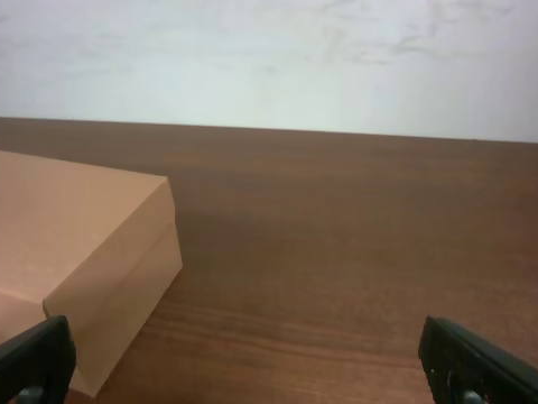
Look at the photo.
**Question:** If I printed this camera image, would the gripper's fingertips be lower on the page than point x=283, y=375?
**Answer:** No.

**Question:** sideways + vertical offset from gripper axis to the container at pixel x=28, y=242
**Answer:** 13.9 cm left; 4.6 cm down.

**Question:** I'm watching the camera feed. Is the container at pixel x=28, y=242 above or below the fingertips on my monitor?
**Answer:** Above.

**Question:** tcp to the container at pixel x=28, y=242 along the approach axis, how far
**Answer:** Roughly 12.1 cm.

